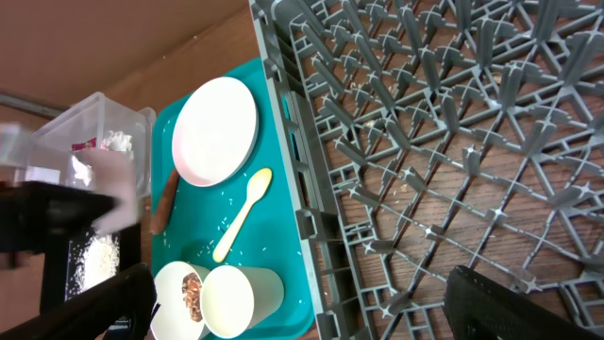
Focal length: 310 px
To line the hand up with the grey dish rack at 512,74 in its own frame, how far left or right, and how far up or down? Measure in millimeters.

right by 173 millimeters; up by 39 millimeters

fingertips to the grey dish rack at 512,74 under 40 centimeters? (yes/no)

yes

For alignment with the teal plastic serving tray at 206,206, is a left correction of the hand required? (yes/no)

yes

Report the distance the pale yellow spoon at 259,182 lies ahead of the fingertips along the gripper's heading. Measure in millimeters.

about 326 millimeters

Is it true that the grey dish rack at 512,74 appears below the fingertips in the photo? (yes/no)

no

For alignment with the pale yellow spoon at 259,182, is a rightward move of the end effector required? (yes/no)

no

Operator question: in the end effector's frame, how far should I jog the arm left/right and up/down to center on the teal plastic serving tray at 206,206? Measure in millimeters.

left by 154 millimeters; down by 192 millimeters

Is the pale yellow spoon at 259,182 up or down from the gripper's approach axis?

down

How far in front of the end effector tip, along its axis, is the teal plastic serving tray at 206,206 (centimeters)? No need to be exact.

about 36 centimeters

